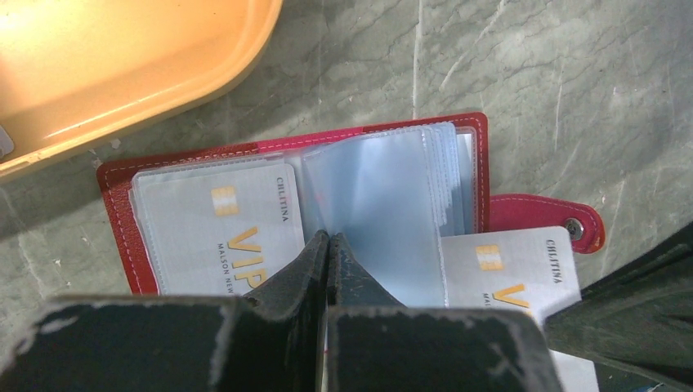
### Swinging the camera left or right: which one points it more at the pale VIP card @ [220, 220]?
left

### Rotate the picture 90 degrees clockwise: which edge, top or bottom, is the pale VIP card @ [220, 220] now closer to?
top

